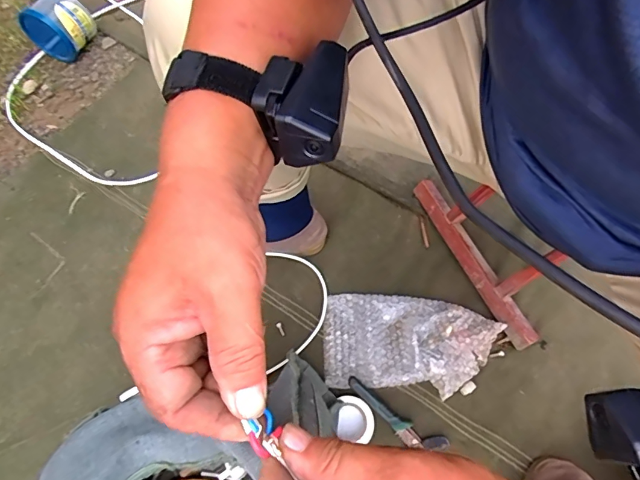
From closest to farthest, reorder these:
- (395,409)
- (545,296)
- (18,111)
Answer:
(395,409), (545,296), (18,111)

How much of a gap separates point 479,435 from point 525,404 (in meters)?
0.084

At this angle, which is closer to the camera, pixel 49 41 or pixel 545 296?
pixel 545 296

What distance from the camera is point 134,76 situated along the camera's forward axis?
94.0 centimetres

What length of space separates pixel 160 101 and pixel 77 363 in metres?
0.521

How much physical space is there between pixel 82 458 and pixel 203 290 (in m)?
0.423

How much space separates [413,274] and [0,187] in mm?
824

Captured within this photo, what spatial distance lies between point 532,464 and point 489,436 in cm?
6.1

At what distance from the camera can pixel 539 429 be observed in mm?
623

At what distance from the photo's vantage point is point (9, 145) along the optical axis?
92.2 centimetres

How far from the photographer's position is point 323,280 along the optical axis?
0.733m

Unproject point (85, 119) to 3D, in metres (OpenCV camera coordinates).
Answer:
(-0.496, -0.256, 0.933)

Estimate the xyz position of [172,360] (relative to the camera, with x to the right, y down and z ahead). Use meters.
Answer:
(-0.067, 0.055, 0.199)

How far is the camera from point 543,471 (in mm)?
579

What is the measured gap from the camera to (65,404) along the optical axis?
682 mm

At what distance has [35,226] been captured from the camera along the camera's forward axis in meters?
0.835

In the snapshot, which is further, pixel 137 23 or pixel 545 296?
pixel 137 23

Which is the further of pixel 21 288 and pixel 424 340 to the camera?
pixel 21 288

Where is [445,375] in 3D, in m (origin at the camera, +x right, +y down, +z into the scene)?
(0.181, 0.196, 0.634)

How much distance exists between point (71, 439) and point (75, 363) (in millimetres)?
251

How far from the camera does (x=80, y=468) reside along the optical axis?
0.477 metres

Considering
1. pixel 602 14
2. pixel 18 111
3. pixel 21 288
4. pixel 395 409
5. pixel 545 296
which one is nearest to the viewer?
pixel 602 14

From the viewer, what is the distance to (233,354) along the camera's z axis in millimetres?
193
